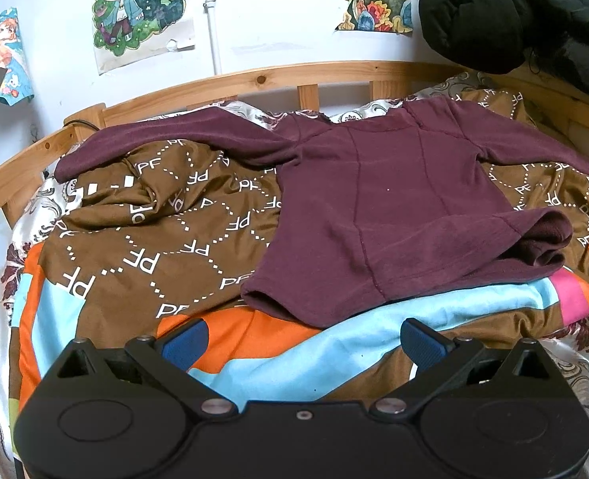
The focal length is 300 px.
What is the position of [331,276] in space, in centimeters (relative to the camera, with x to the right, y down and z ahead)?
(3.4, 3.5, 27.8)

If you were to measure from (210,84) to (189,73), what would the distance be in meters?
0.089

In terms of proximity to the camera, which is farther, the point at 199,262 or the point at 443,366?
the point at 199,262

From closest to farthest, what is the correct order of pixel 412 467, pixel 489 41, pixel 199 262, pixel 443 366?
pixel 412 467, pixel 443 366, pixel 199 262, pixel 489 41

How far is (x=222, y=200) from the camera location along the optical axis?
1.342ft

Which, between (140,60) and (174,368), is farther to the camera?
(140,60)

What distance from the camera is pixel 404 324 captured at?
12.9 cm

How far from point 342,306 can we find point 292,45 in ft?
2.167

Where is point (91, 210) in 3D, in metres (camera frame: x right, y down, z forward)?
(-0.224, -0.034, 0.270)

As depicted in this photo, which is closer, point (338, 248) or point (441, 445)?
point (441, 445)

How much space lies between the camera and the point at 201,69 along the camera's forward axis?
608mm

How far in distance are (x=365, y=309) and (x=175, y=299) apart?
0.566 feet

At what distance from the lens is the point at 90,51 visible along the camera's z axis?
0.489 meters

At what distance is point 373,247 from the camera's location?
30.9 centimetres

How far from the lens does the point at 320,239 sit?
1.087ft

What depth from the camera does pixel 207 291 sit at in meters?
0.282

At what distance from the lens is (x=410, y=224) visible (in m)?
0.350

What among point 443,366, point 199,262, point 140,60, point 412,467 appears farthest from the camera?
point 140,60

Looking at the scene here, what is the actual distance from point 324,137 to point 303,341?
39.8 cm

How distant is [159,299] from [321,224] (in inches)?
7.93

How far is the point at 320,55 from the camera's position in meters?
0.648

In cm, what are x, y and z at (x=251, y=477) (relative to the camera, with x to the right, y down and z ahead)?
(-0.8, 4.0, 3.8)
